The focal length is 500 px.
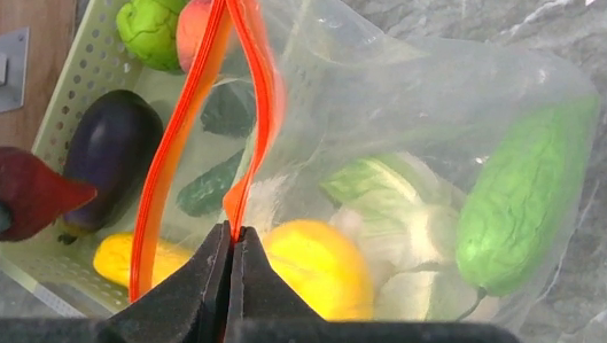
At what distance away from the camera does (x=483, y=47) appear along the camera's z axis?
0.37 meters

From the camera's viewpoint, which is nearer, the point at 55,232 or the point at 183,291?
the point at 183,291

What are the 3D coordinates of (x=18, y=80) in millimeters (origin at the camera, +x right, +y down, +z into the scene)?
(-328, -105, 542)

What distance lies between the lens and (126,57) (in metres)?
0.46

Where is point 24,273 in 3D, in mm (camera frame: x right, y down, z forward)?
(-229, 84, 387)

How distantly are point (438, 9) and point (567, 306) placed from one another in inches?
8.89

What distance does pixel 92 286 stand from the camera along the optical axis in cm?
41.3

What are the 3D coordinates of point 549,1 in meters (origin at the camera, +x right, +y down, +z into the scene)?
(0.169, -0.118, 0.362)

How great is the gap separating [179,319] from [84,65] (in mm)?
408

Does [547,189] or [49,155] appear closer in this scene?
[547,189]

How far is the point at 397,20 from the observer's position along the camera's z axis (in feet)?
1.31

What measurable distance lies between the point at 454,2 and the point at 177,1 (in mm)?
230

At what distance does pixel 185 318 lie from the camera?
78 millimetres

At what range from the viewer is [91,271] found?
0.44m

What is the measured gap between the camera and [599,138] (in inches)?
13.26

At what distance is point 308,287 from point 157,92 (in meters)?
0.30

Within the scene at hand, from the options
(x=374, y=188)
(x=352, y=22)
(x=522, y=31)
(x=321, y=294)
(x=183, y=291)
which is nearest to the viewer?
(x=183, y=291)

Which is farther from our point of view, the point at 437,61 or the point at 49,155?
the point at 49,155

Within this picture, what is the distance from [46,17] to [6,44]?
6.6 centimetres

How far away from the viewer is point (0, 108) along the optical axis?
0.55 metres

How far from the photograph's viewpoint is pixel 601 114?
1.111ft

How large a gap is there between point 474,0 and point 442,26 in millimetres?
29

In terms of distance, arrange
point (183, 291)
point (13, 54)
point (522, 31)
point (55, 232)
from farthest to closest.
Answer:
point (13, 54) → point (55, 232) → point (522, 31) → point (183, 291)
